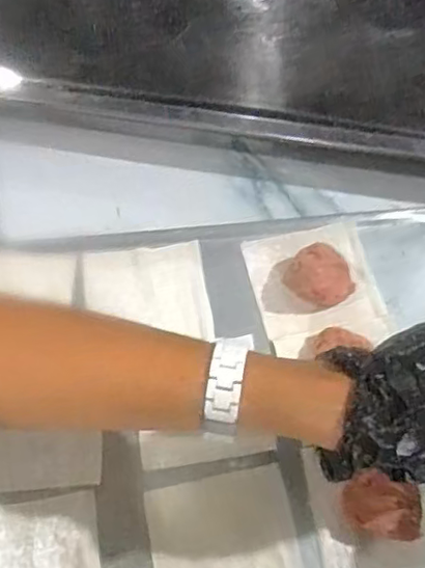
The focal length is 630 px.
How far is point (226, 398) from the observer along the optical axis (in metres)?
0.271

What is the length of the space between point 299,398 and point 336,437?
2.2 cm

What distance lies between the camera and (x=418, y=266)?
46.7 centimetres

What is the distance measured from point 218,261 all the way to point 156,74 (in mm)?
173

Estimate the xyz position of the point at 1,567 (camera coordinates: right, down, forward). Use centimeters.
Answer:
(-12.1, 16.1, 36.5)

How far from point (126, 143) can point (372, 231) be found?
0.200 metres

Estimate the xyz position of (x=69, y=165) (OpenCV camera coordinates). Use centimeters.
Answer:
(-11.1, -9.3, 48.2)

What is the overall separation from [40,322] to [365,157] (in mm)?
315

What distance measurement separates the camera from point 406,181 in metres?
0.490

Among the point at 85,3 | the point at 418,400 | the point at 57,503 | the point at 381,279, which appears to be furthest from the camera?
the point at 85,3

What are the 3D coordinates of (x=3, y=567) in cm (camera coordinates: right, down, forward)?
(-12.0, 16.1, 36.5)

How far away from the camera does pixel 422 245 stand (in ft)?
1.551

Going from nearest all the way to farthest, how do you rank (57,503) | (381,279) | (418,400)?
(418,400) → (57,503) → (381,279)

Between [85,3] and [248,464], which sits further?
[85,3]

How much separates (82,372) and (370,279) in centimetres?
25.0

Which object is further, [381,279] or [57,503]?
[381,279]

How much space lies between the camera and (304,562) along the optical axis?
380mm

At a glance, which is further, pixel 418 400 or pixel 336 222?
pixel 336 222

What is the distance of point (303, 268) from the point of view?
42.7cm

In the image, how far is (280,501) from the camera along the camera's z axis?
15.57 inches

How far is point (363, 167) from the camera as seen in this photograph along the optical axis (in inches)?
19.37

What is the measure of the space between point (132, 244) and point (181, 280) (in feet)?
0.156

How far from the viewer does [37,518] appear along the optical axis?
376mm
